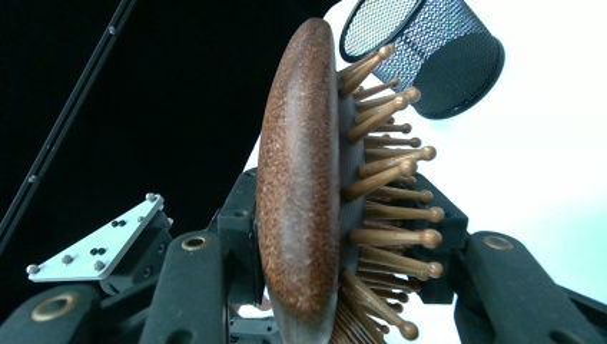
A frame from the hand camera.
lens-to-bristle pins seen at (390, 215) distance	8.0cm
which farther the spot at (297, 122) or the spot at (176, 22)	the spot at (176, 22)
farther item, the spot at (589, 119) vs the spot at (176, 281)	the spot at (589, 119)
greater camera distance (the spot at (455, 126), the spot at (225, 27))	the spot at (225, 27)
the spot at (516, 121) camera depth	21.2cm
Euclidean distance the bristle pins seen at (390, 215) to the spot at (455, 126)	20.4cm
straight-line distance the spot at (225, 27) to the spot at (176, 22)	19.9cm
